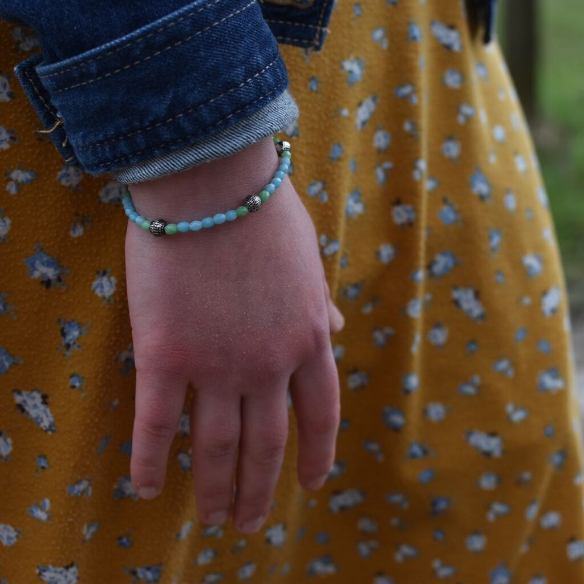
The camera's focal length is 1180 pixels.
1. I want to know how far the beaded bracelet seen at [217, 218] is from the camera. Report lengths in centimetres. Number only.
43.7
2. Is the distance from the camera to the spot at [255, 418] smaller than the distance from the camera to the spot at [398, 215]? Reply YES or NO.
YES.
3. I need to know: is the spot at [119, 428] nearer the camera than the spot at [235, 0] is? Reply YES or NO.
NO.
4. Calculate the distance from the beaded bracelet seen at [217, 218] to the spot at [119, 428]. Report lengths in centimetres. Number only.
13.0
